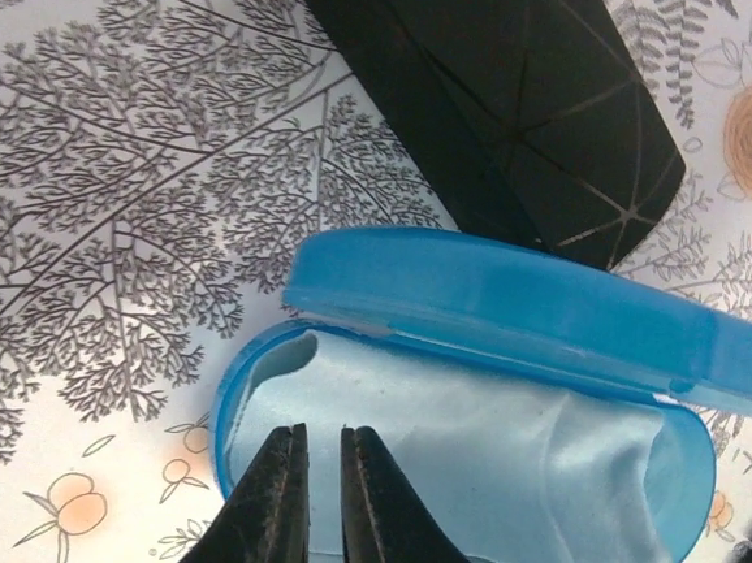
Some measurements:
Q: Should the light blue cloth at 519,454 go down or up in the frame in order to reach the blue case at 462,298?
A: up
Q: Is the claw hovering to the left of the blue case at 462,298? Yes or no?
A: yes
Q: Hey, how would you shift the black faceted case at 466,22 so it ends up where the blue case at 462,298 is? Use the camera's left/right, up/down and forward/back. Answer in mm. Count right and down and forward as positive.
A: [-10, +55, -35]
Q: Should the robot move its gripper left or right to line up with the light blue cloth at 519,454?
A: right
